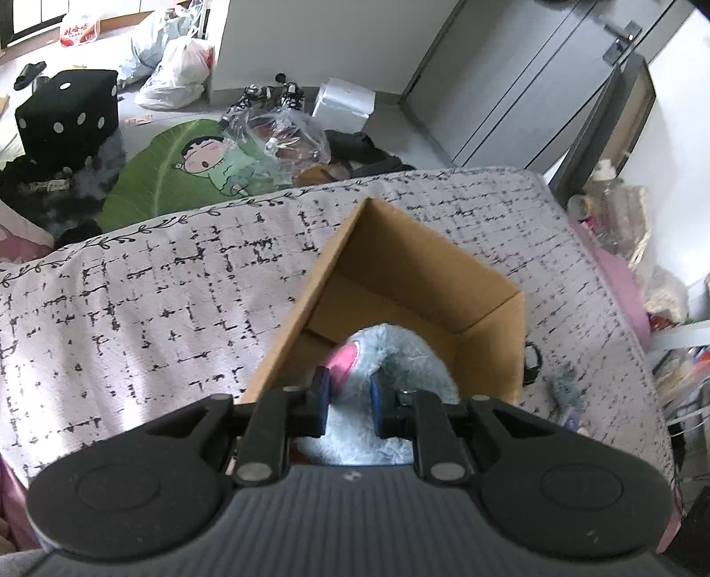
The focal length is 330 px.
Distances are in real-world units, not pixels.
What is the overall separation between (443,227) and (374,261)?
0.488 feet

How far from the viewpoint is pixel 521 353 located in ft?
0.692

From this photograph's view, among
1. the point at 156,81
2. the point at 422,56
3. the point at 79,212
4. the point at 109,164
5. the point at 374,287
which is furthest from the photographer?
the point at 422,56

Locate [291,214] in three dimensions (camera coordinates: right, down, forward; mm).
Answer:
(-58, -79, 308)

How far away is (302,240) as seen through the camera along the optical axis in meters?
0.302

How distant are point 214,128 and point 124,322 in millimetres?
962

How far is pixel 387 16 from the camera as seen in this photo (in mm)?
929

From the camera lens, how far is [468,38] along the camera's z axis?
3.236ft

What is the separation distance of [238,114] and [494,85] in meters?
0.950

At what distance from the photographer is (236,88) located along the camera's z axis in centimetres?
98.9

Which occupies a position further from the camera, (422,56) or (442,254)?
(422,56)

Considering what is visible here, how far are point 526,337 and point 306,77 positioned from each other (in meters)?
1.228

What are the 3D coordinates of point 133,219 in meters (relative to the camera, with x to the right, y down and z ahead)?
(-0.560, -0.199, 0.700)

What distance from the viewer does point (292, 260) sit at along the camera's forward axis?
11.46 inches

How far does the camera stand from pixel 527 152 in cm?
101.0

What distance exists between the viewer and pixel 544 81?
83.0cm

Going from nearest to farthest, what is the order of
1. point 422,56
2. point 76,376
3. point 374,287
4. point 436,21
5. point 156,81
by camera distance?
1. point 76,376
2. point 374,287
3. point 156,81
4. point 436,21
5. point 422,56

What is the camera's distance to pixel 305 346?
25.9 cm

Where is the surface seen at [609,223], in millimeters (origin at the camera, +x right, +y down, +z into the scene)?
(645, -183, 627)

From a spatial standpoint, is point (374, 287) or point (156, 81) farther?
point (156, 81)

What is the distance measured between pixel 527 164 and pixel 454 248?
107.2 centimetres

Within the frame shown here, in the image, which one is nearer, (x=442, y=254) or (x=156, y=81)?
(x=442, y=254)

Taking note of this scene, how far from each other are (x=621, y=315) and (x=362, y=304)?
52.4cm
